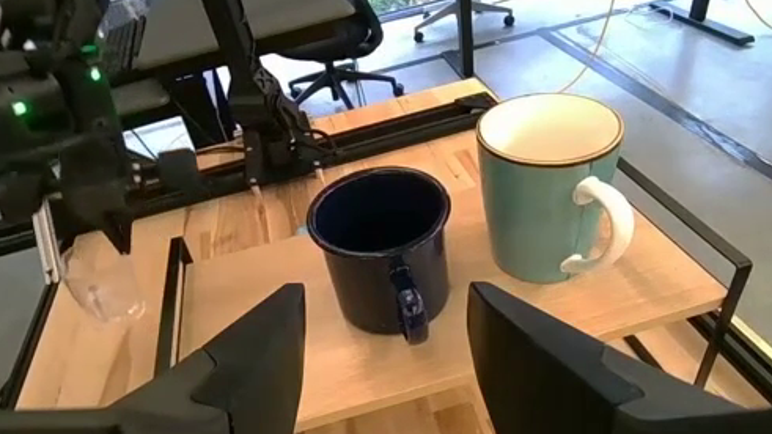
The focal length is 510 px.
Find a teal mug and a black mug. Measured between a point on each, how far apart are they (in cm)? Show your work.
Teal mug: at (549, 134), depth: about 34.2 cm
Black mug: at (378, 214), depth: about 41.1 cm
Gap in the image plane: about 12.3 cm
Depth gap = 41.1 - 34.2 = 6.9 cm
Distance = sqrt(gap in the image plane^2 + depth gap^2) = sqrt(12.3^2 + 6.9^2) = 14.1 cm
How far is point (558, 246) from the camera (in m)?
0.366
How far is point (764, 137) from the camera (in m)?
2.175
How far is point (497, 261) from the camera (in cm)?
41.8
